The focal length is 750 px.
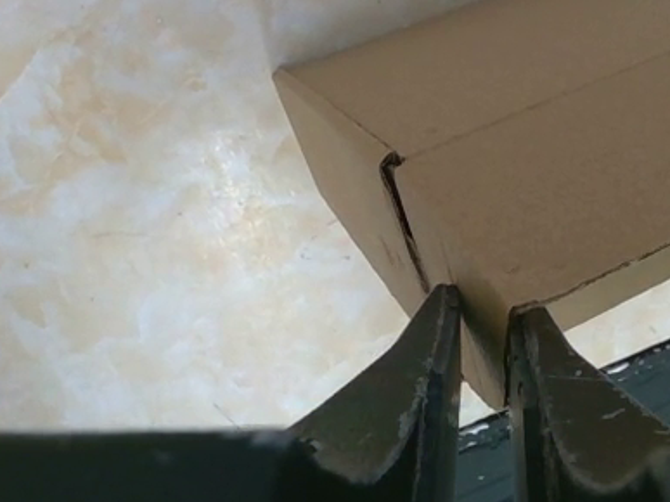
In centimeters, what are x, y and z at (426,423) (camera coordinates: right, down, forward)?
(1.0, 1.9, 8.3)

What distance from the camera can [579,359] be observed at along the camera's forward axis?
0.099 m

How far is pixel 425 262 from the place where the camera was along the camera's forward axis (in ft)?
0.519

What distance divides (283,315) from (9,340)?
11.3 cm

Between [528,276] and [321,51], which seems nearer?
[528,276]

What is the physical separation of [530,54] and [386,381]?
0.124 metres

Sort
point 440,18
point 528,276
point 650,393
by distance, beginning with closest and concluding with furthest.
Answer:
point 528,276
point 440,18
point 650,393

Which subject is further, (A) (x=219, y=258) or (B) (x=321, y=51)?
(A) (x=219, y=258)

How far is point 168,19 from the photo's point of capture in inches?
12.40

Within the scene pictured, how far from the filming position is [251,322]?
14.49 inches

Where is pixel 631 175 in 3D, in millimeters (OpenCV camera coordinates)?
(54, -14, 130)

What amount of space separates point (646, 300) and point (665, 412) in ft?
0.267

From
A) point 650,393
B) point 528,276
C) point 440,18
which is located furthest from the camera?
point 650,393

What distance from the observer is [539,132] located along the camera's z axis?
0.148 meters

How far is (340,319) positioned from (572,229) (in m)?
0.257

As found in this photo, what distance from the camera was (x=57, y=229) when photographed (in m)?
0.336

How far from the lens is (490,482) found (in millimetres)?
428

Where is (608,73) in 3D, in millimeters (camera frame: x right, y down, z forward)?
(61, -40, 158)

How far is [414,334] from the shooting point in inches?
4.51

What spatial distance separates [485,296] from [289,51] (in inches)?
8.90

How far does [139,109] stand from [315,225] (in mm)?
91

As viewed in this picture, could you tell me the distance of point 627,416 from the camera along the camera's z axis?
8.0 cm

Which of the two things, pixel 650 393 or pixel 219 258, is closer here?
pixel 219 258
